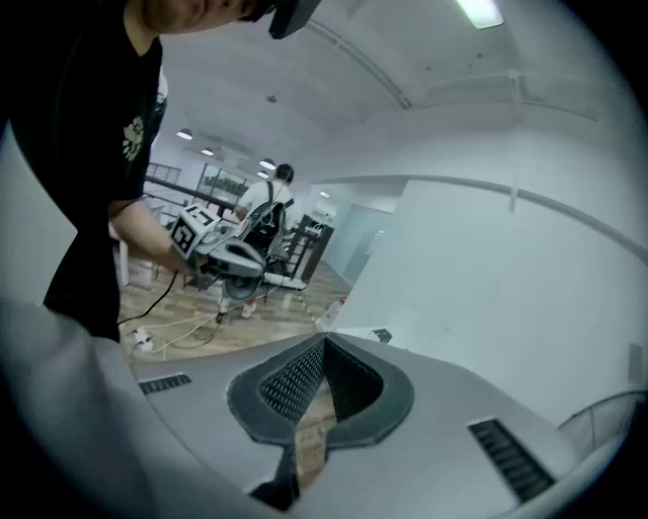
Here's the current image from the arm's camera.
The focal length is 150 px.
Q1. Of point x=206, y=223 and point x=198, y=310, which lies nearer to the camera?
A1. point x=206, y=223

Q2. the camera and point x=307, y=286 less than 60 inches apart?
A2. no

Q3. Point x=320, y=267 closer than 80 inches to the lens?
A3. no

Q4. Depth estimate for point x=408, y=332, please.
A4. 42 inches

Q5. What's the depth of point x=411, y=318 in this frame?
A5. 43 inches

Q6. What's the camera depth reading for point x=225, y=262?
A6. 9 inches

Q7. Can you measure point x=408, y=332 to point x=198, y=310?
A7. 84 inches

